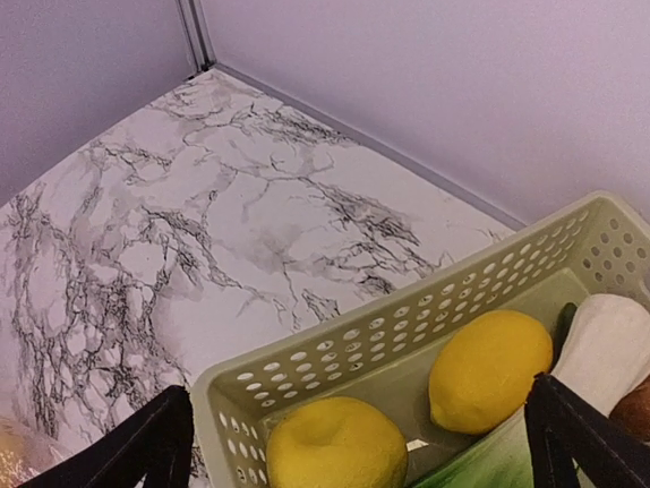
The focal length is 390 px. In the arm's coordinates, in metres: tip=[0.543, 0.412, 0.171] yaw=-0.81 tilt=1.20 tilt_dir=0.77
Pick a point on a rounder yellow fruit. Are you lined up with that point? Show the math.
Rounder yellow fruit: pixel (336, 443)
Spot straight below the gripper: (363, 452)
Gap right in the image: about -0.012 m
Gap up in the image: about 0.005 m
Image right, in the arm's axes = (cos(yaw), sin(yaw)) = (cos(-0.81), sin(-0.81)) = (0.689, -0.724)
Image up, in the arm's axes = (-sin(yaw), cos(yaw)) = (0.724, 0.689)
Move = gap right * image right + gap up * image up = -0.012 * (0.689, -0.724) + 0.005 * (0.724, 0.689) = (-0.005, 0.012) m
New position = tip + move = (0.543, 0.412) + (-0.005, 0.012) = (0.538, 0.424) m
Distance to move = sqrt((-0.005)^2 + 0.012^2) = 0.013 m
Lined up (within 0.02 m)? 0.013 < 0.02, so yes
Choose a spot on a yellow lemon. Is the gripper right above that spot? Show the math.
Yellow lemon: pixel (489, 369)
Spot straight below the gripper: (363, 452)
Gap right in the image: about 0.068 m
Gap up in the image: about 0.041 m
Image right, in the arm's axes = (cos(yaw), sin(yaw)) = (cos(-0.81), sin(-0.81)) = (0.689, -0.724)
Image up, in the arm's axes = (-sin(yaw), cos(yaw)) = (0.724, 0.689)
Move = gap right * image right + gap up * image up = 0.068 * (0.689, -0.724) + 0.041 * (0.724, 0.689) = (0.077, -0.021) m
New position = tip + move = (0.543, 0.412) + (0.077, -0.021) = (0.620, 0.391) m
Distance to move = sqrt(0.077^2 + (-0.021)^2) = 0.080 m
Lined up (within 0.02 m)? 0.080 >= 0.02, so no
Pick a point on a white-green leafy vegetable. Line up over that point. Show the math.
White-green leafy vegetable: pixel (606, 352)
Spot straight below the gripper: (363, 452)
Gap right in the image: about 0.124 m
Gap up in the image: about 0.030 m
Image right, in the arm's axes = (cos(yaw), sin(yaw)) = (cos(-0.81), sin(-0.81)) = (0.689, -0.724)
Image up, in the arm's axes = (-sin(yaw), cos(yaw)) = (0.724, 0.689)
Move = gap right * image right + gap up * image up = 0.124 * (0.689, -0.724) + 0.030 * (0.724, 0.689) = (0.107, -0.069) m
New position = tip + move = (0.543, 0.412) + (0.107, -0.069) = (0.650, 0.343) m
Distance to move = sqrt(0.107^2 + (-0.069)^2) = 0.127 m
Already lined up (within 0.02 m)? 0.127 >= 0.02, so no
